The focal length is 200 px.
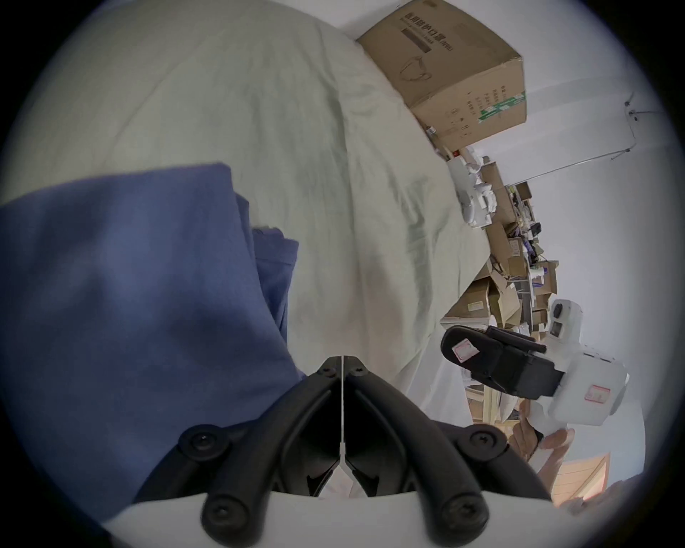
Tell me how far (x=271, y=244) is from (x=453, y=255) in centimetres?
39.3

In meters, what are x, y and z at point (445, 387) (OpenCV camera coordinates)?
(0.153, 0.169, 0.249)

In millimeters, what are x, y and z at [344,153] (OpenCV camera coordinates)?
(2, -142, 211)

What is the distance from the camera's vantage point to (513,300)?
3.765 feet

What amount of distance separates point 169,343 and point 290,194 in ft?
0.452

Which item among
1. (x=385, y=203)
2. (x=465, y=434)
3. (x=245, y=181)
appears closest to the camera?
(x=465, y=434)

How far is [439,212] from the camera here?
1.295 feet

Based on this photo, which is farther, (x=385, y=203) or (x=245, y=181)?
(x=385, y=203)

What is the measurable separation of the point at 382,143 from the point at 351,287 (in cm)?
26.1

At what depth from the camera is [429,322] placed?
0.863ft

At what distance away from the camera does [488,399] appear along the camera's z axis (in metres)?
0.799

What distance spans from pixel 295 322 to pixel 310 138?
0.182 m

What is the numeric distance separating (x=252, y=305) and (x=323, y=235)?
0.290 ft

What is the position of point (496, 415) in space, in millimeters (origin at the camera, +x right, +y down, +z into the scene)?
(916, 841, 779)

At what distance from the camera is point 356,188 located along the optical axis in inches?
8.36

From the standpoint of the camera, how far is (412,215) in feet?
0.950

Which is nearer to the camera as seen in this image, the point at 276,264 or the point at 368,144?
the point at 276,264

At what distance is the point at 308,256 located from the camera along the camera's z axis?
0.513 feet

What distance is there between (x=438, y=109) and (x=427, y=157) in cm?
33.0

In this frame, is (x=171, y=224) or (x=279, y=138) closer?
(x=171, y=224)

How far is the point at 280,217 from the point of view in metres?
0.145

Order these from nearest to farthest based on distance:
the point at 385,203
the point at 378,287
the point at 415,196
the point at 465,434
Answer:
the point at 465,434
the point at 378,287
the point at 385,203
the point at 415,196

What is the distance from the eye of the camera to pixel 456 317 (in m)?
1.203
